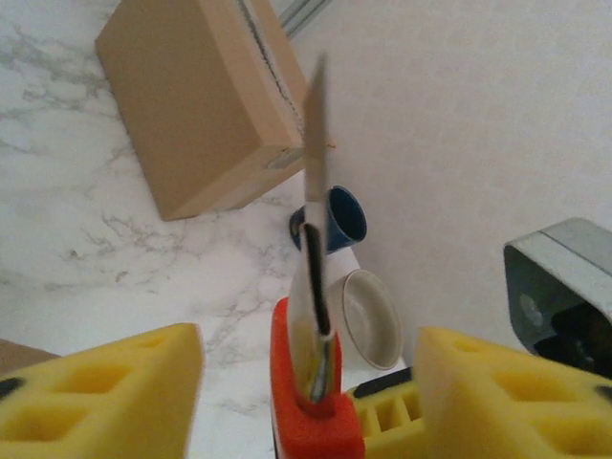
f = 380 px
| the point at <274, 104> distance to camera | 35.9 centimetres |
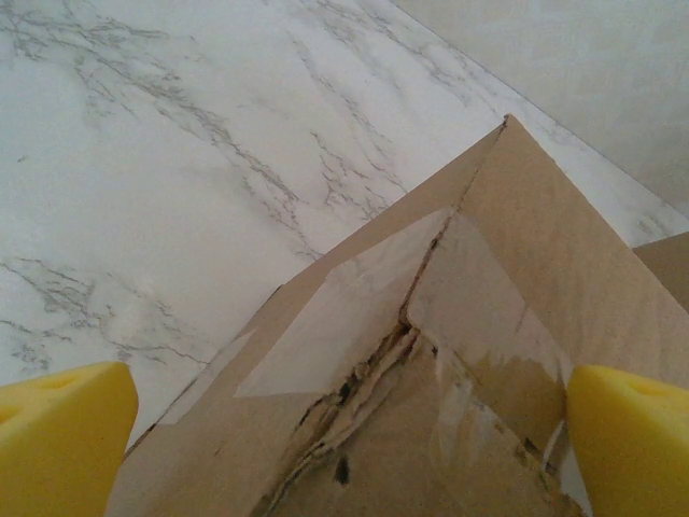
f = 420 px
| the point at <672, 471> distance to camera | 6.4 centimetres |
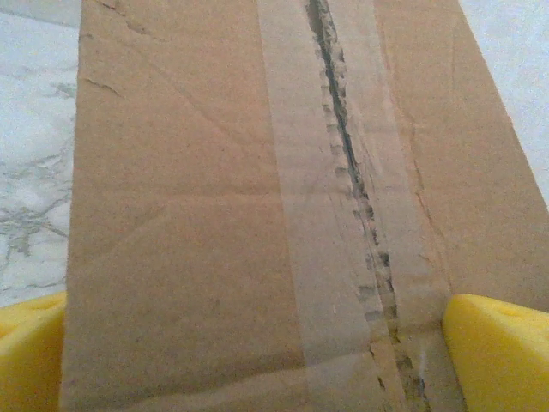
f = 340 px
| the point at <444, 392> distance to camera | 8.8 centimetres |
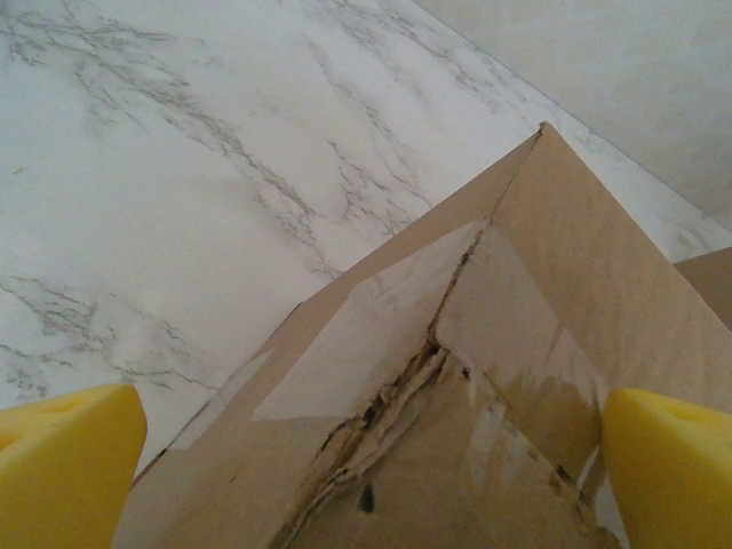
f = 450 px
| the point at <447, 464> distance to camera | 6.8 centimetres |
